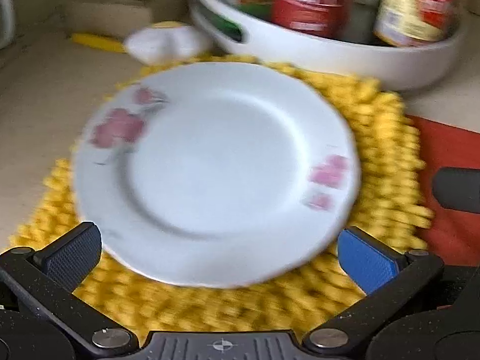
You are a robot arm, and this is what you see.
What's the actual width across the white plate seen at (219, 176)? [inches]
6.8 in.
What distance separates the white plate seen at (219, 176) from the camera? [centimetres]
22.6 cm.
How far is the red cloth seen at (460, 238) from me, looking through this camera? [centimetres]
20.1 cm.
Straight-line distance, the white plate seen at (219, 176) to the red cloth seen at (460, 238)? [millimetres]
167 mm.
